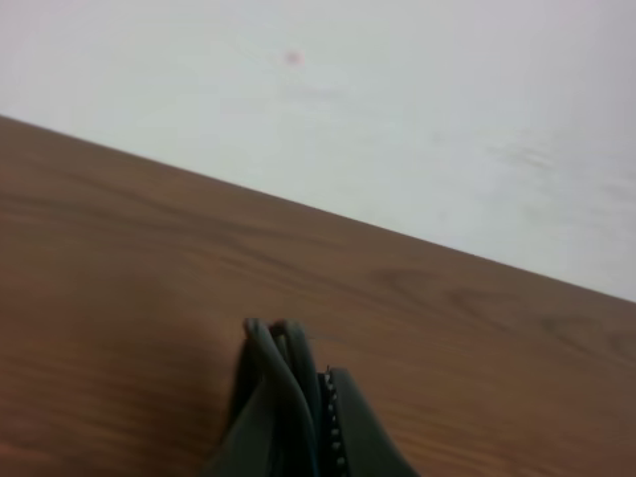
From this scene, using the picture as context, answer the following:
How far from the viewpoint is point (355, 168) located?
1.682 feet

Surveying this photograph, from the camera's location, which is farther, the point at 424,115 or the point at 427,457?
the point at 424,115

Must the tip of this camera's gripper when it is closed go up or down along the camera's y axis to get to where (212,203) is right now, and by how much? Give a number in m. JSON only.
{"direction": "up", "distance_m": 0.074}

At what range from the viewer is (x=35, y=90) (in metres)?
0.474

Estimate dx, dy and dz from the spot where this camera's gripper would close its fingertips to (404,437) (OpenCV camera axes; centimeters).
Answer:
(7.0, 12.0, 23.8)

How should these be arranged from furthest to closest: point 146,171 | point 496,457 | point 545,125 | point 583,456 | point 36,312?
1. point 146,171
2. point 545,125
3. point 583,456
4. point 496,457
5. point 36,312

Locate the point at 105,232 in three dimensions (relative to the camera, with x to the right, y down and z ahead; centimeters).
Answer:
(-20.3, -0.6, 40.5)

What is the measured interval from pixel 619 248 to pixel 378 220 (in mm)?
315

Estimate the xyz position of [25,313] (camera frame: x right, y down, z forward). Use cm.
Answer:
(-21.9, 5.6, 31.4)

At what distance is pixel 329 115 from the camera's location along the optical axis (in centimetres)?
47.8

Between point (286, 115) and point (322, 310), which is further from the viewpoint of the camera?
point (286, 115)

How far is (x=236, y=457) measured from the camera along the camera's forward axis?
5.8 centimetres

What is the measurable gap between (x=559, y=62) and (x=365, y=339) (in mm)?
339

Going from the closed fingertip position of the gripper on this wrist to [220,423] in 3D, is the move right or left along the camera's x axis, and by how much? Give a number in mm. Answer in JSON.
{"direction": "left", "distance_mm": 65}

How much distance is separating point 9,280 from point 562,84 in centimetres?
54.5

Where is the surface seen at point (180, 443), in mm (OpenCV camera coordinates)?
(-90, 134, 278)

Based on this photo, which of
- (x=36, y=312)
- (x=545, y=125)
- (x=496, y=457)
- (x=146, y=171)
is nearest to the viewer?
(x=36, y=312)

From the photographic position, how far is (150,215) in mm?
446

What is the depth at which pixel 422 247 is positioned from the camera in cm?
56.0

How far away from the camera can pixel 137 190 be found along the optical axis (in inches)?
18.55

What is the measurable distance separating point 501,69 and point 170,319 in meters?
0.402

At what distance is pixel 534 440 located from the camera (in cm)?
37.0

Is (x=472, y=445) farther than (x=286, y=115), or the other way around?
(x=286, y=115)

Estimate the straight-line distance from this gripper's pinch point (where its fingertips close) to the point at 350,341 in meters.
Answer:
0.307

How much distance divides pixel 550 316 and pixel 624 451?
0.166 meters

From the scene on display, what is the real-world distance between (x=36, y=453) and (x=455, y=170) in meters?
0.467

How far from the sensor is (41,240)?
0.373 meters
